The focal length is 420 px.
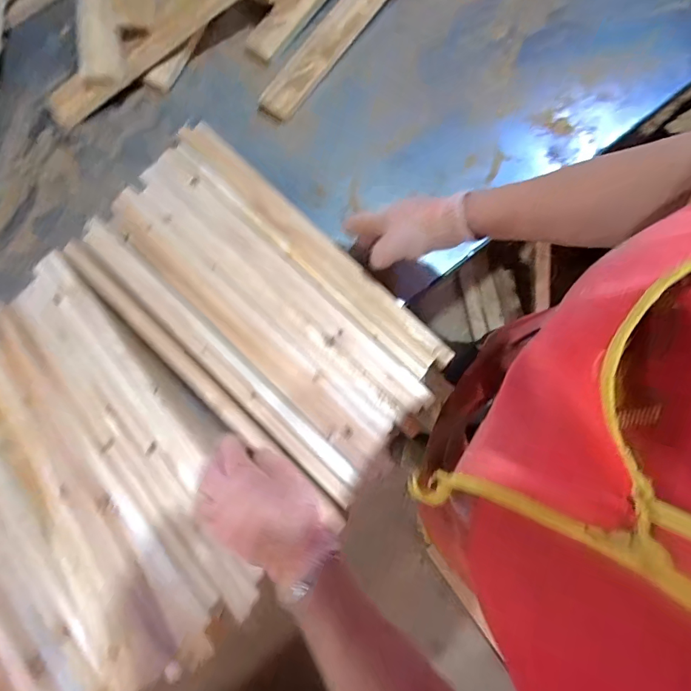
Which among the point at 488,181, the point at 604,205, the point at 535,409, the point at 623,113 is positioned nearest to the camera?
the point at 535,409

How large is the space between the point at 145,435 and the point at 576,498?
47.8 centimetres

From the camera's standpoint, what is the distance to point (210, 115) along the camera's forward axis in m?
0.669

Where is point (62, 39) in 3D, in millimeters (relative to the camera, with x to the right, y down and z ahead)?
(-481, -521, 733)

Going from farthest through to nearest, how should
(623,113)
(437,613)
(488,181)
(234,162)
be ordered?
1. (437,613)
2. (623,113)
3. (488,181)
4. (234,162)

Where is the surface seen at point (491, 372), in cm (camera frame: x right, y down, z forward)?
(24.8, 4.6, 71.6)

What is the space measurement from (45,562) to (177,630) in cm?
16.7

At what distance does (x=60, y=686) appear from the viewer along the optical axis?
45.8cm

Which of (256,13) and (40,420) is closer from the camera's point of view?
(40,420)

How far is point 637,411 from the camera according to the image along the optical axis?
0.197 metres

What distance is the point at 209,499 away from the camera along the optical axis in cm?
41.5

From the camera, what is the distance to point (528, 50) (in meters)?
0.734

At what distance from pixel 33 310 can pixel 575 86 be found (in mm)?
914

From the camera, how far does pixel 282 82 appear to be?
2.211ft

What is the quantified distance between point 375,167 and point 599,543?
623 mm

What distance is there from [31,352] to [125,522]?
24.9 cm

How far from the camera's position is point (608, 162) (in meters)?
0.380

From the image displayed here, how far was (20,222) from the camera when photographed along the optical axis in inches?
25.57

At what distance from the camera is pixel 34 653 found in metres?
0.465

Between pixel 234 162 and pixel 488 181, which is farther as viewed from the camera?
pixel 488 181

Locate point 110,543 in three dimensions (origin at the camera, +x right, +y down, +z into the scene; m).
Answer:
(-0.268, 0.226, 0.483)

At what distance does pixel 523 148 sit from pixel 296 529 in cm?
65.0

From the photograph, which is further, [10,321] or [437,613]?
[437,613]
